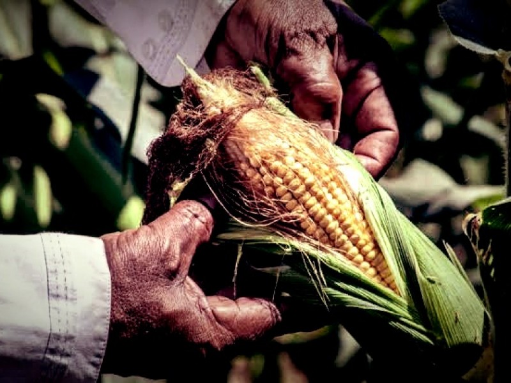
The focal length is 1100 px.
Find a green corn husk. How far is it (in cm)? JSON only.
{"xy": [339, 285], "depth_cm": 68.7}
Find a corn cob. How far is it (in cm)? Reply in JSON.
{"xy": [320, 221], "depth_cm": 68.9}
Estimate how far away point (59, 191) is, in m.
0.932
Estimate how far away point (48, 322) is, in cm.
61.0
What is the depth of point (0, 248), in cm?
61.3
